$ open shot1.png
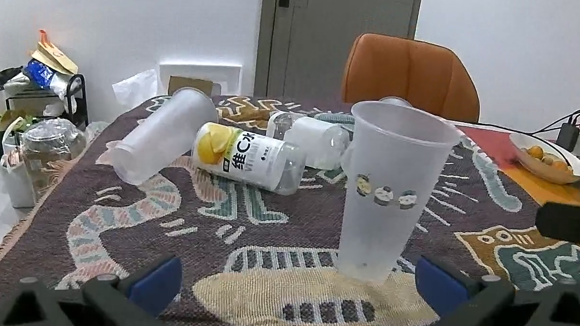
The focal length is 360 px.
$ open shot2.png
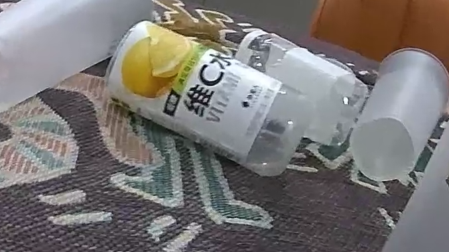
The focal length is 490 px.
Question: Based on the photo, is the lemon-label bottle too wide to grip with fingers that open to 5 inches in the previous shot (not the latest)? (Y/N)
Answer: N.

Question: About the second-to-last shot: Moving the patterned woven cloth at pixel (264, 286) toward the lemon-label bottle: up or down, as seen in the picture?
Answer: Up.

